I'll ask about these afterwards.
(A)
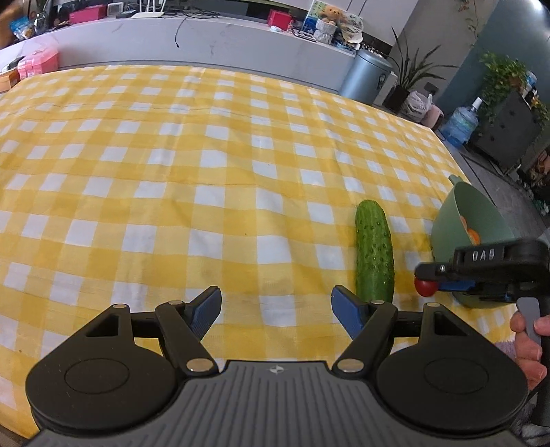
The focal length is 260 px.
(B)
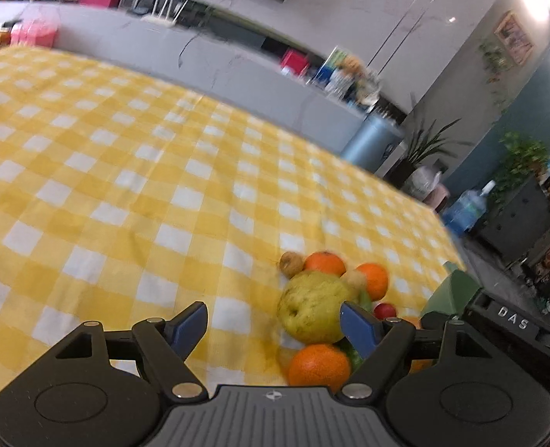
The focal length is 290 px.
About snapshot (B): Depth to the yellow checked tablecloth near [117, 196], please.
approx. 237 millimeters
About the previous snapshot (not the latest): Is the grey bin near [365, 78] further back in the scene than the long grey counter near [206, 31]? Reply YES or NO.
YES
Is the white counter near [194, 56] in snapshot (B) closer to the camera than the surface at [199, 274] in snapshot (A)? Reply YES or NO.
NO
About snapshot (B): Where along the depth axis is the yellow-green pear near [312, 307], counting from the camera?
approx. 202 millimeters
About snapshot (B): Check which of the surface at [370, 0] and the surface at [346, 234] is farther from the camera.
the surface at [370, 0]
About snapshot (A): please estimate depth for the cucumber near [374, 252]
approx. 232 millimeters
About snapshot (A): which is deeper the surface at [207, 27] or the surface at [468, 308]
the surface at [207, 27]
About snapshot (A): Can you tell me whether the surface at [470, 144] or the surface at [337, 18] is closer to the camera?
the surface at [337, 18]
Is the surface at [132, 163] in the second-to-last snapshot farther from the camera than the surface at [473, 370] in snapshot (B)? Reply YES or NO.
YES
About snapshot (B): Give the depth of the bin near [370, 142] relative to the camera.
approx. 1525 millimeters
